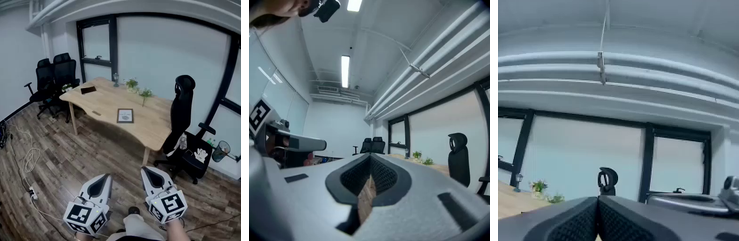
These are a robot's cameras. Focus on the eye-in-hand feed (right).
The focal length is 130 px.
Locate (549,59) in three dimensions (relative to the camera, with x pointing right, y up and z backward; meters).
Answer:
(-0.608, 0.571, -1.057)

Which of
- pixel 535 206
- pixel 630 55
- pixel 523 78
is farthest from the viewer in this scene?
pixel 523 78

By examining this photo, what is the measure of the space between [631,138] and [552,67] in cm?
125.4

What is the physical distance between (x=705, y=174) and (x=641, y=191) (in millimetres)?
906

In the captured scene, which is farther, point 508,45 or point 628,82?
point 508,45

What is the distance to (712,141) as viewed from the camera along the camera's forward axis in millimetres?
1670

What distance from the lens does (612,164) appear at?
5.182ft

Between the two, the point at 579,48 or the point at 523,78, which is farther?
the point at 579,48

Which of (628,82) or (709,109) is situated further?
(709,109)

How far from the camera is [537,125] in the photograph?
5.530 ft

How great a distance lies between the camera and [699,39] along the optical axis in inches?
76.10

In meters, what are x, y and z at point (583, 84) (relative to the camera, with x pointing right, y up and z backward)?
(-0.385, 0.420, -1.462)

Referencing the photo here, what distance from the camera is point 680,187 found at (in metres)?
1.518

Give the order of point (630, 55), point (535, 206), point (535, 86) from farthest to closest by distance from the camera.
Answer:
point (535, 86) > point (630, 55) > point (535, 206)

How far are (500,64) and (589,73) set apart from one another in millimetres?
1013

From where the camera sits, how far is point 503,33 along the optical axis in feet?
5.920

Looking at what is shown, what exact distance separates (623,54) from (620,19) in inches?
48.26

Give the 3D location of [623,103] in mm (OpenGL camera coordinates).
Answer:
(62, 192, -1525)

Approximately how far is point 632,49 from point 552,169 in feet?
6.338

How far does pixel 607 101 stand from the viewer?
1.521 metres

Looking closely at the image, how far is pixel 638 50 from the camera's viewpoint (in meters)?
1.746

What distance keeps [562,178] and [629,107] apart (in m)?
1.196

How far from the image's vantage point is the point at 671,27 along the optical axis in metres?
1.865
